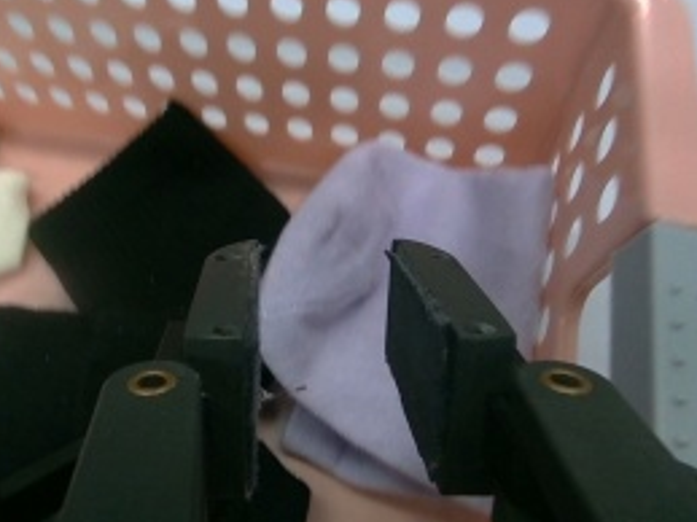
Input: Camera-wise, the lilac sock at pixel column 464, row 227 or the spot at column 30, row 356, which is closer?
Output: the spot at column 30, row 356
Input: Of the two, the spot at column 469, row 87 and the basket wall at pixel column 652, row 100, which is closest to the camera?
Output: the basket wall at pixel column 652, row 100
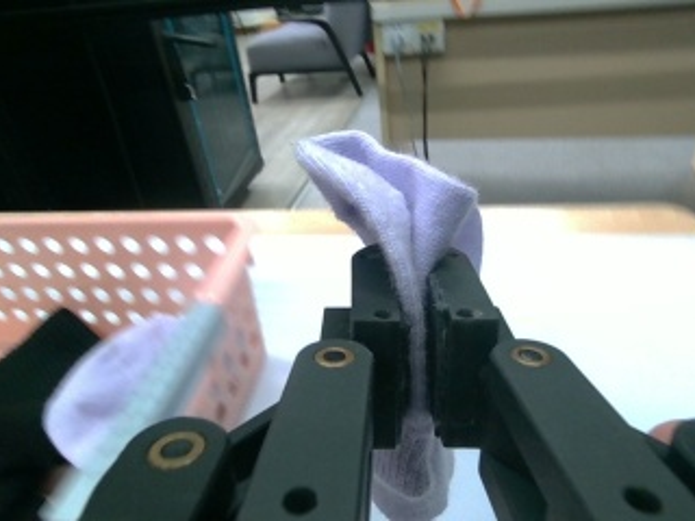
Input: Camera-wise, the soft lilac knitted sock at pixel column 402, row 205 or the spot at column 27, row 489, which is closer?
Output: the soft lilac knitted sock at pixel column 402, row 205
Input: Of the two, the spot at column 235, row 70 and the spot at column 142, row 187, which is closest to the camera?
Output: the spot at column 142, row 187
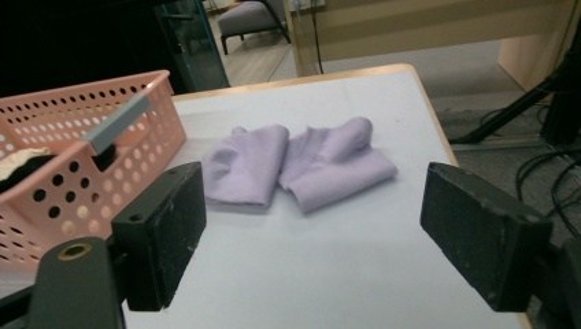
Input: Camera-wise, the spot at column 537, row 250 or the pink perforated basket at pixel column 76, row 170, which is closer?
Output: the spot at column 537, row 250
Input: Of the two, the spot at column 378, row 140 and the spot at column 84, row 199, which is closest to the camera?
Output: the spot at column 84, row 199
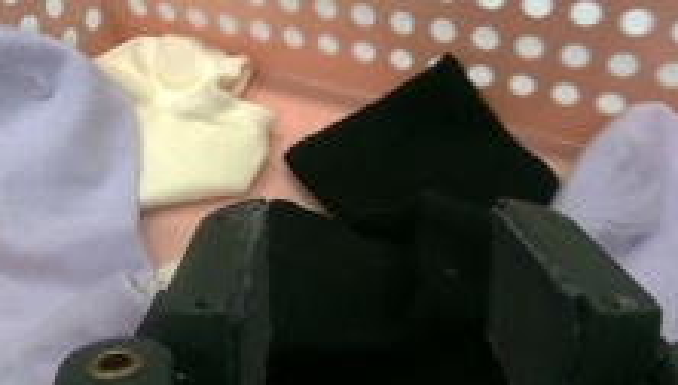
Input: Camera-wise, the black sock at pixel column 416, row 359 or the lilac sock at pixel column 10, row 236, which is closer?
Output: the black sock
Input: Of the two, the cream sock at pixel column 193, row 129 and the spot at column 652, row 273, which is closest to the camera?
Output: the spot at column 652, row 273
